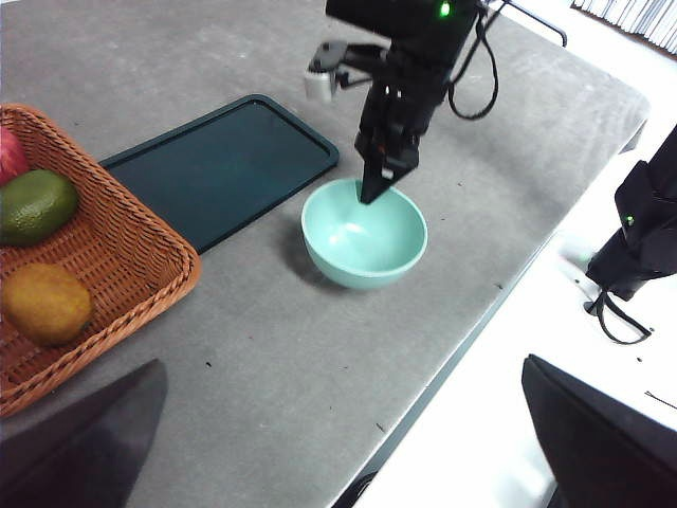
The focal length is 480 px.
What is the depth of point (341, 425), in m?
0.41
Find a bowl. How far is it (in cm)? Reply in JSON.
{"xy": [365, 235], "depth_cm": 51.7}
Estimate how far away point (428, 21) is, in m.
0.35
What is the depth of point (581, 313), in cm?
52.8
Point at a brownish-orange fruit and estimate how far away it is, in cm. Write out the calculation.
Pixel: (44, 303)
Edge pixels: (13, 273), (81, 334)
Span in the image = √((81 - 13)² + (334 - 273)²) = 91 px
Real span ≈ 6.9 cm
Distance from the camera = focal length · real span / span in the image = 480 · 6.9 / 91 = 36.4 cm
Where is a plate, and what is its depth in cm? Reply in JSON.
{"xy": [221, 164], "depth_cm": 56.7}
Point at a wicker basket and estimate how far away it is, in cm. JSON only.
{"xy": [148, 266], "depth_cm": 43.6}
